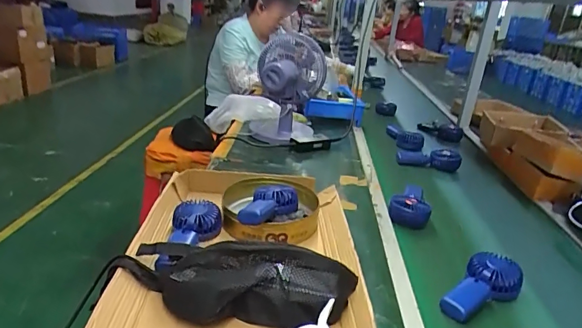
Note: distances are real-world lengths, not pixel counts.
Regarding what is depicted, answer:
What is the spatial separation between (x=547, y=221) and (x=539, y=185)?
0.130 m

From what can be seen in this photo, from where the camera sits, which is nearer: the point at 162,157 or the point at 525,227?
the point at 525,227

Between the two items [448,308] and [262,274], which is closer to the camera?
[262,274]

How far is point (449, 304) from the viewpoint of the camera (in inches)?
25.34

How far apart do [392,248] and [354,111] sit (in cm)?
71.5

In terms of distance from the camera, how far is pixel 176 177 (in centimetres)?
83.3

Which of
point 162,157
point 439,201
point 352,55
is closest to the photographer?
point 439,201

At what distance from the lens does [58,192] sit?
2056 millimetres

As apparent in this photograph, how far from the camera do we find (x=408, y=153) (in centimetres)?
127.3

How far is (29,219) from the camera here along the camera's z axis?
1.875m

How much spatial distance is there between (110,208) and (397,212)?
4.978 feet

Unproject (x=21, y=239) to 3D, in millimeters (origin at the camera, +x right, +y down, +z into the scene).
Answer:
(-1155, 323, 1796)

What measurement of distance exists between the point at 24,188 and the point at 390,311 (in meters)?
2.024

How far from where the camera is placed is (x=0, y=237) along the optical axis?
6.048ft

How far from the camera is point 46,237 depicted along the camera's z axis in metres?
1.848

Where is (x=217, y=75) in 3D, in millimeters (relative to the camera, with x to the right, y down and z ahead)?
(-295, -353, 1675)

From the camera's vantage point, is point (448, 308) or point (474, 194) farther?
point (474, 194)

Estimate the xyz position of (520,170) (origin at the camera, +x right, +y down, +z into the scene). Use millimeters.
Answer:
(615, 16, 1122)

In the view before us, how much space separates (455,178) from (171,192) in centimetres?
74.6

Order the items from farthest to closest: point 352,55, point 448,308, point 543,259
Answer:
point 352,55, point 543,259, point 448,308

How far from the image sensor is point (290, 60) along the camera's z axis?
113.5 centimetres

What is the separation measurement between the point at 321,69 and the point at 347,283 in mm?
729

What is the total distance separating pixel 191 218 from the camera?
2.376 feet
